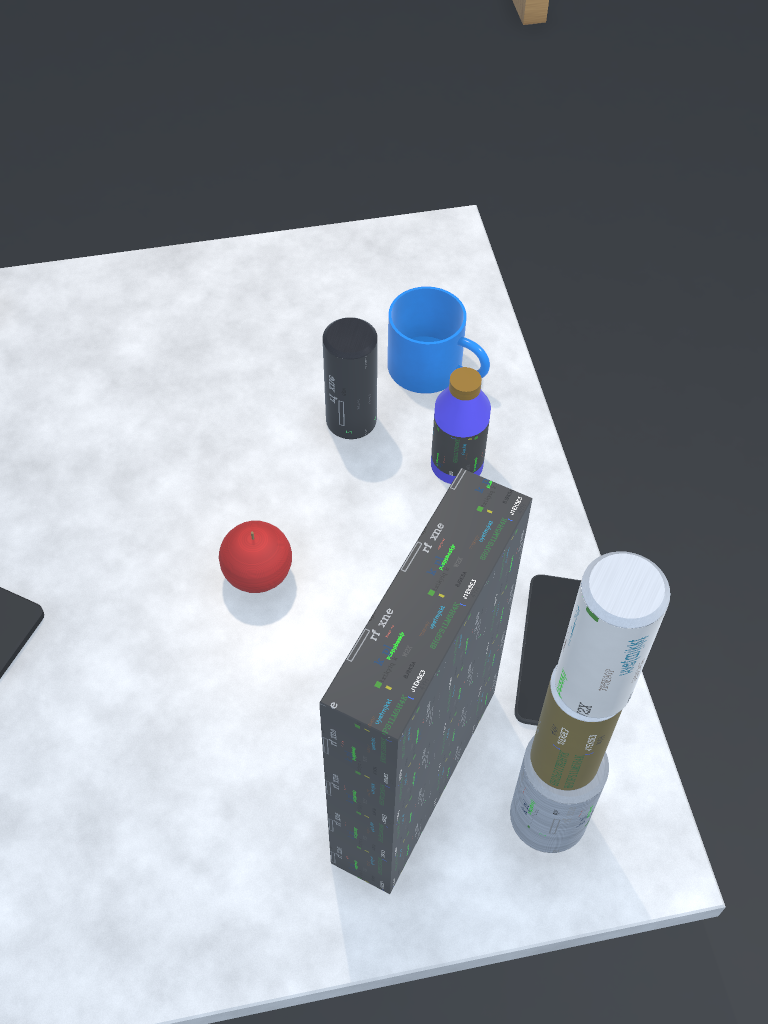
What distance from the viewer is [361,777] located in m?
0.844

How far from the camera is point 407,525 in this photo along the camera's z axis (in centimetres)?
122.7

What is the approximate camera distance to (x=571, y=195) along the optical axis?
2462 mm

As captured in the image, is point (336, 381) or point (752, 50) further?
point (752, 50)

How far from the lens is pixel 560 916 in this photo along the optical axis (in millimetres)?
1015

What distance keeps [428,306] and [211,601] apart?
0.398 metres

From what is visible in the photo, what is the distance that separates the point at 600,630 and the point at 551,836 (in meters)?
0.331

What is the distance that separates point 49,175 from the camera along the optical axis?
2.476m

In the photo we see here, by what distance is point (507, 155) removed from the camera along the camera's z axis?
99.44 inches

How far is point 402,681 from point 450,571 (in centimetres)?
8.8

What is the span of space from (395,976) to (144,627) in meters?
0.390

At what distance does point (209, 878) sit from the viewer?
1029 millimetres

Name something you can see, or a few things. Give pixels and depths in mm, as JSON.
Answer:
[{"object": "bottle", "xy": [460, 426], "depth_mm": 1178}, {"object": "can", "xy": [610, 633], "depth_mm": 736}]

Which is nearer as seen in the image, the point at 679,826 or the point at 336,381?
the point at 679,826

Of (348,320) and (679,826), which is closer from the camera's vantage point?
(679,826)

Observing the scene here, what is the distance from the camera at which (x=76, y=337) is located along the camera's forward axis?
1.360 meters

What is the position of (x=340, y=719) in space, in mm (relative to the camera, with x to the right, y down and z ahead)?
(-27, 131, 782)

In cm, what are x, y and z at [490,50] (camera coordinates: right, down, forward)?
(23.3, -101.1, 271.7)
